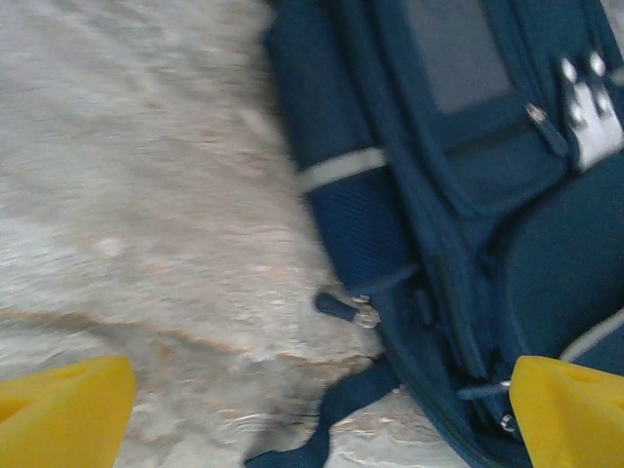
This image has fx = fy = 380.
(1) Along the gripper's forward direction, how far do the fingertips have left to the strap at (x=332, y=410)?
Solution: 102 millimeters.
(2) Estimate the left/right move needed to align the gripper with the strap at (x=332, y=410).
Solution: 11 millimeters to the right.
